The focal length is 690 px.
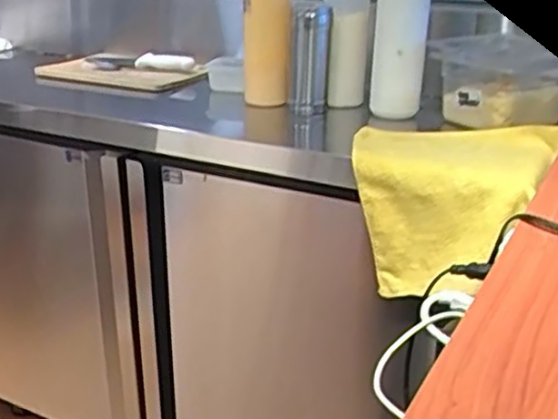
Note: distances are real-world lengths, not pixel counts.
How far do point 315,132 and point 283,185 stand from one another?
0.569ft

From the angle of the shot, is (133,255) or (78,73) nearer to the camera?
(133,255)

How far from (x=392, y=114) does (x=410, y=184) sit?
0.845 ft

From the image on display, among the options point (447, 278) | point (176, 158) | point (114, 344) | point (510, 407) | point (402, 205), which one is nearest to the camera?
point (510, 407)

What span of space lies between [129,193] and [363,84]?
0.399 metres

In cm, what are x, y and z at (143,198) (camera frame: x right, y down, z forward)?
(-21.3, -1.8, 107.5)

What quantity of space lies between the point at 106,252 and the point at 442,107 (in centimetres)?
58.5

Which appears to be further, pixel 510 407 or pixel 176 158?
pixel 176 158

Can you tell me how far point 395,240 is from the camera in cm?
86.2

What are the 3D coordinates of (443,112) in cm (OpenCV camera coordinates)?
(23.7, -13.9, 102.8)

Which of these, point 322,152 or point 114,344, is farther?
point 114,344

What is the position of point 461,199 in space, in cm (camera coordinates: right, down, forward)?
(21.2, -1.0, 82.0)

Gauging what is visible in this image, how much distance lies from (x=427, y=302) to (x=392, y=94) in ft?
1.634

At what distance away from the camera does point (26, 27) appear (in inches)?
74.03

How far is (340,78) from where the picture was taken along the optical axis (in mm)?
1090

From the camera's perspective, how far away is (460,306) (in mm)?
570

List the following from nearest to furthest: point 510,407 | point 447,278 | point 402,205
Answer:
point 510,407 < point 447,278 < point 402,205

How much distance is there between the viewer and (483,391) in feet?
1.048

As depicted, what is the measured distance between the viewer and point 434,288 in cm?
60.9

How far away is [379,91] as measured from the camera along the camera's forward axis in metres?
1.053

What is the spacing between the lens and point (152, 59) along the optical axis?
51.50 inches

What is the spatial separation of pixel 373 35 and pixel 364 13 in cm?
4.1

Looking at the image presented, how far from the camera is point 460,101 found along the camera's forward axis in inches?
39.11
